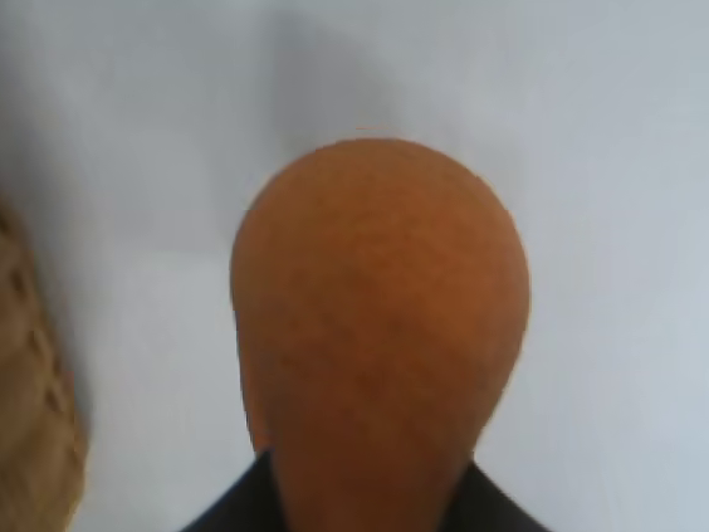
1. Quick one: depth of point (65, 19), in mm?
189 millimetres
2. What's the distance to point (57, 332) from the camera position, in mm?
226 millimetres
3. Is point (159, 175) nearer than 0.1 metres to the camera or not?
no
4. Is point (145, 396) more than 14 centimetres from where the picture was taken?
yes
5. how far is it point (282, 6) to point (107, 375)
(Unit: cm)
14.0 centimetres
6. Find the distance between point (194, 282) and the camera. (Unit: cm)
21.5 centimetres
